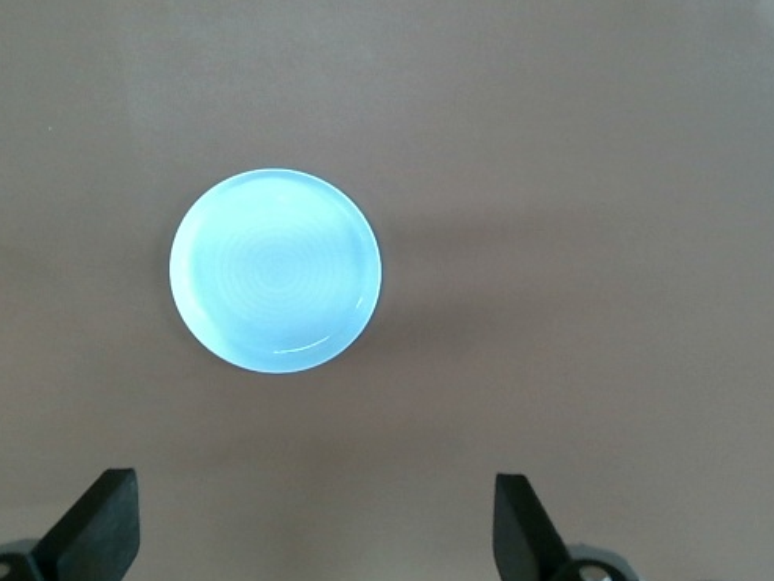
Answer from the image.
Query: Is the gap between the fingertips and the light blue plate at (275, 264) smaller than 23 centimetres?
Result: No.
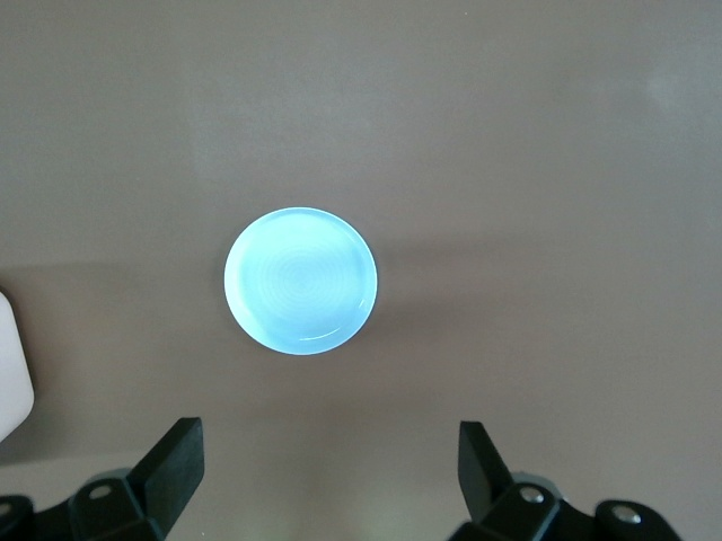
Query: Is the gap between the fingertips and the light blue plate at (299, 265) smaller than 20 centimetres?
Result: No.
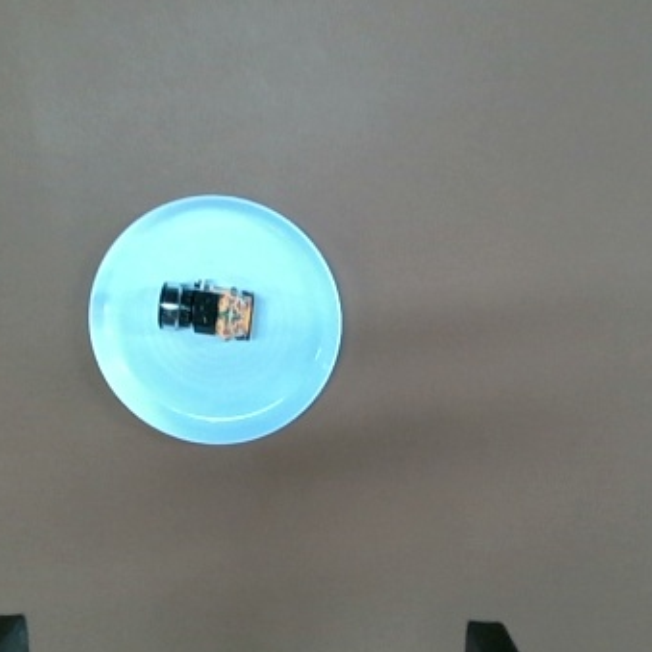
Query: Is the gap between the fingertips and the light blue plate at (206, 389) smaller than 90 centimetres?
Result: Yes.
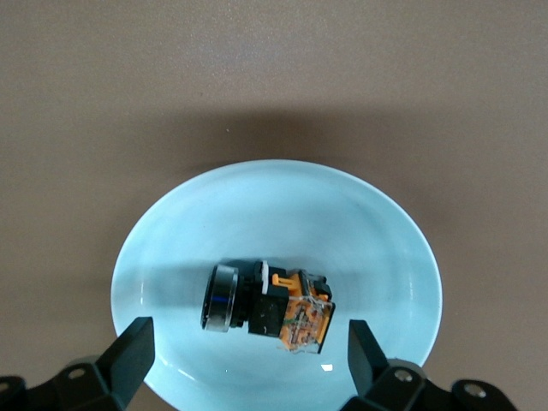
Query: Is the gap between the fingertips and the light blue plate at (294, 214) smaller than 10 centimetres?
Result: Yes.
